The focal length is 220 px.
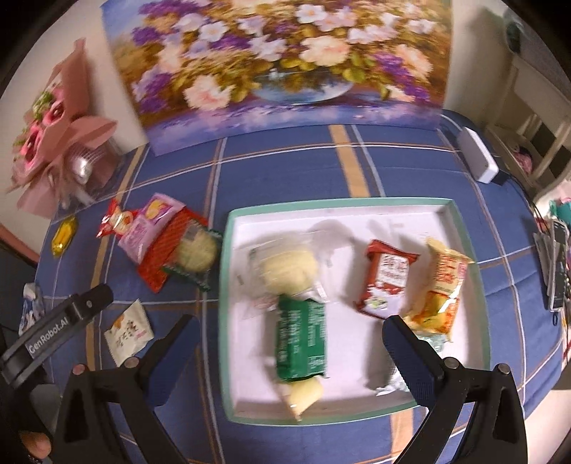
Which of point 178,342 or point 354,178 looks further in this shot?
point 354,178

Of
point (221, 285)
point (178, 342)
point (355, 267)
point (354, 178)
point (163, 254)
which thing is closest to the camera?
point (178, 342)

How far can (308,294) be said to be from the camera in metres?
0.193

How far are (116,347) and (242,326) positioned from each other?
0.189m

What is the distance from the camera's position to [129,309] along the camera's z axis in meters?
0.224

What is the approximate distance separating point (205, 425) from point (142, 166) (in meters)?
0.472

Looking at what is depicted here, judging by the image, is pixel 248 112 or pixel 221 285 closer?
pixel 221 285

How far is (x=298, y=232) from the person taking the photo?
25.7cm

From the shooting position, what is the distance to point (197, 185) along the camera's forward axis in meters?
0.313

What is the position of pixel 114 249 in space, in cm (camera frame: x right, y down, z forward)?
(-29.5, -0.3, 28.4)

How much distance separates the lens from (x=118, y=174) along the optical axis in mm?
369

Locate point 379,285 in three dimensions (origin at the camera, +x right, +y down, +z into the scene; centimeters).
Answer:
(8.8, 3.3, 19.8)

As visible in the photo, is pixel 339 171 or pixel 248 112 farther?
pixel 248 112

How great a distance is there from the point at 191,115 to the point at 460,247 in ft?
1.539

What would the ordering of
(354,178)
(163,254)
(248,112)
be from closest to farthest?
(163,254) < (354,178) < (248,112)

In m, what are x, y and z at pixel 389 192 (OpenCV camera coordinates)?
(0.138, -0.081, 0.273)

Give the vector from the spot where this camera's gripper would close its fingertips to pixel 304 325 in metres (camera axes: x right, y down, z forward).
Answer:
(0.012, 0.028, 0.053)

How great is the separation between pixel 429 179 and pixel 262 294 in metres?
0.298

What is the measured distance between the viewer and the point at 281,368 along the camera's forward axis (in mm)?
170

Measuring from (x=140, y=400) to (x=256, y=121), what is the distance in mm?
399

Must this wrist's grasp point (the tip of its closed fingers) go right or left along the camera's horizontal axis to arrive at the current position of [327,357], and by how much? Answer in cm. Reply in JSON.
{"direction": "right", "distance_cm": 3.7}

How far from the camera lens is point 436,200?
0.233 meters

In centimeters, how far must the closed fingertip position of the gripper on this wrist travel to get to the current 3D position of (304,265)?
7.1

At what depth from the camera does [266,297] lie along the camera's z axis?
195 mm

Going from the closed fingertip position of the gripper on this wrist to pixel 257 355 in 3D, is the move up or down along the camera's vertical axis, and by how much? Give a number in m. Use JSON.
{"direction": "down", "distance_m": 0.071}

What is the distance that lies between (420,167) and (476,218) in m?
0.123

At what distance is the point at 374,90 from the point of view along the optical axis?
0.917 feet
